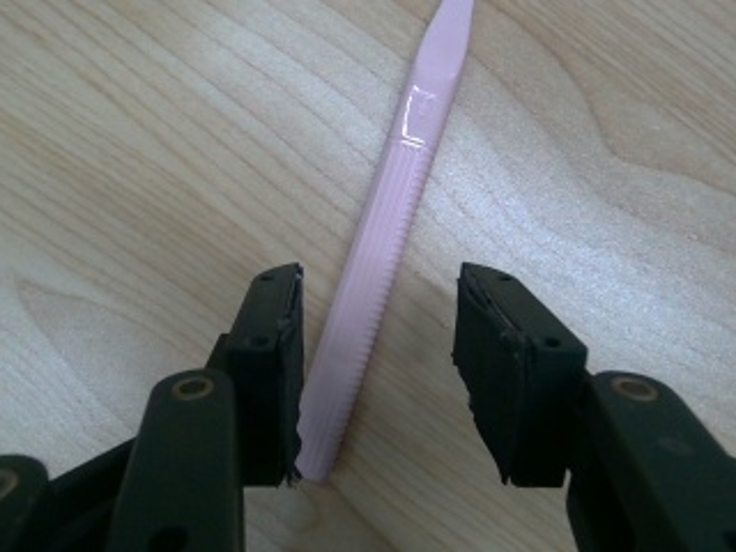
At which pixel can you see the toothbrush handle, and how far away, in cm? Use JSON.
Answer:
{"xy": [408, 148], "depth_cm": 12.8}

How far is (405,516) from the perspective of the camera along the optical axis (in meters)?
0.128

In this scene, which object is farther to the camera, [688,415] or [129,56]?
[129,56]

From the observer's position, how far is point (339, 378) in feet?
0.419

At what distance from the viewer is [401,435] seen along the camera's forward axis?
0.420 feet

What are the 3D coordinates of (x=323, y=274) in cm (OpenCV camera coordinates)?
(-1.2, 0.0, 12.9)

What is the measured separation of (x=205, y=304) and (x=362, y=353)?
4.3 centimetres

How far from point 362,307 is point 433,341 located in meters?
0.020

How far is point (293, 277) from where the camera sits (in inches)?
3.60

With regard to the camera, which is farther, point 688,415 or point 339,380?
point 339,380

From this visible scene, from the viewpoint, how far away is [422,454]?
0.419 ft

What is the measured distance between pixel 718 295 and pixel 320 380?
100 mm

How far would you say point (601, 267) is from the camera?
0.420 feet

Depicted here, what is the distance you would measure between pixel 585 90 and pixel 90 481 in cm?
13.4

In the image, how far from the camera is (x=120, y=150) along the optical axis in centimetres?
13.1

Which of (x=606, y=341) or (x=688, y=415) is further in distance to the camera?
(x=606, y=341)

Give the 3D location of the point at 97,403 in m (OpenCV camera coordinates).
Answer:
(-0.073, 0.034, 0.130)

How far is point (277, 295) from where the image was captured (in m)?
0.085
